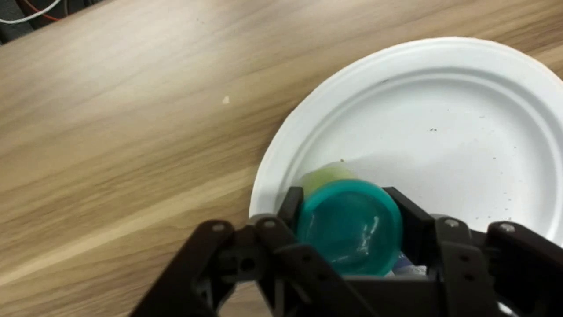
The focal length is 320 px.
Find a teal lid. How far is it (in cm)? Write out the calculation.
Pixel: (352, 229)
Opposite edges: (299, 216), (402, 226)
Size in the image = sqrt((402 - 299)^2 + (226 - 216)^2) = 103 px
Physical size: about 4.9 cm
Depth = focal length * physical size / size in the image = 320 * 4.9 / 103 = 15.2 cm
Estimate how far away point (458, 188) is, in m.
0.216
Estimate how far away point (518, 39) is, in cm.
19.4
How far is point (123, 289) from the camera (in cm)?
22.4
